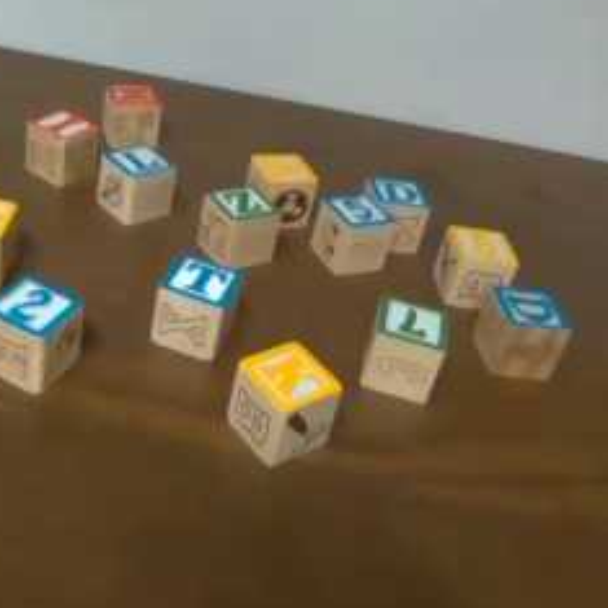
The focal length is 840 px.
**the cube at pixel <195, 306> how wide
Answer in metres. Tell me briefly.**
The cube at pixel <195, 306>: about 0.033 m.

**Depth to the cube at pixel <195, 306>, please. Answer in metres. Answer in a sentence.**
The camera is 0.350 m from the cube at pixel <195, 306>.

